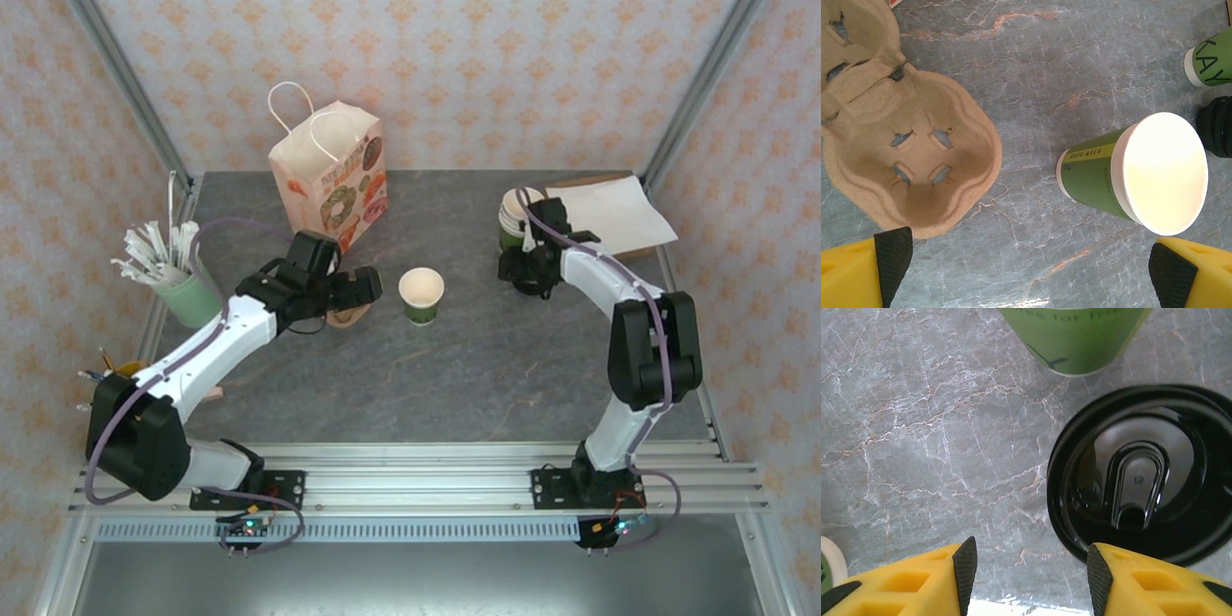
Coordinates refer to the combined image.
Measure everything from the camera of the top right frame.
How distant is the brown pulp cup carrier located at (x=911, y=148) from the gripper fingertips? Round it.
Distance is 16 cm.
